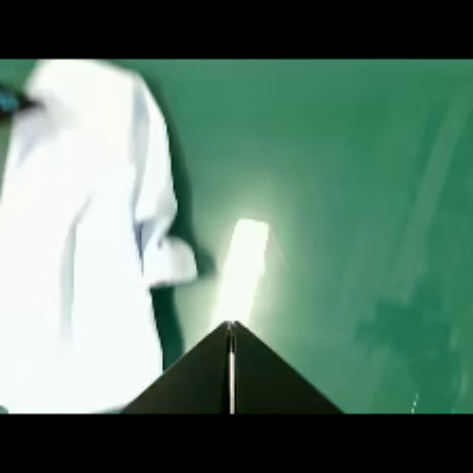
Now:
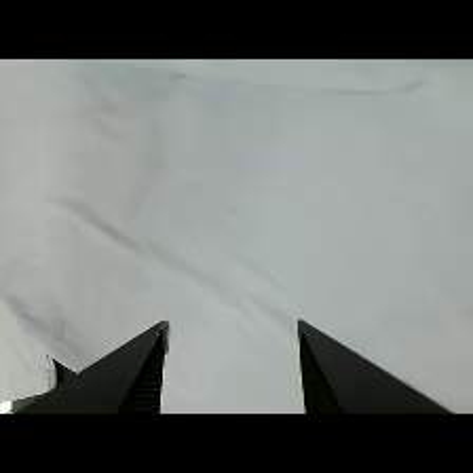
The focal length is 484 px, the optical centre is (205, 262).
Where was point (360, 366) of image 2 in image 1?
on the gripper
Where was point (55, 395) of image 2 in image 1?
on the gripper
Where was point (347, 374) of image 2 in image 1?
on the gripper
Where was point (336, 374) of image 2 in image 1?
on the gripper
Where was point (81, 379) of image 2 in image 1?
on the gripper
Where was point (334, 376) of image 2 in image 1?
on the gripper
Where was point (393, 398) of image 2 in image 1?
on the gripper
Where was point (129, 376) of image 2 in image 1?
on the gripper
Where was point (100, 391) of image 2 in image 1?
on the gripper
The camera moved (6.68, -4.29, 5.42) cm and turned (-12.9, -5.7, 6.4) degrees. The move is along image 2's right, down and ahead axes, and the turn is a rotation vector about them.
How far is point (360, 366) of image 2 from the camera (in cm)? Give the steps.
In image 1: it moves with the camera, so can't triangulate
Depth ≈ 12.7 cm
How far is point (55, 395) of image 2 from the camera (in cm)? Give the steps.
In image 1: it moves with the camera, so can't triangulate
Depth ≈ 11.2 cm
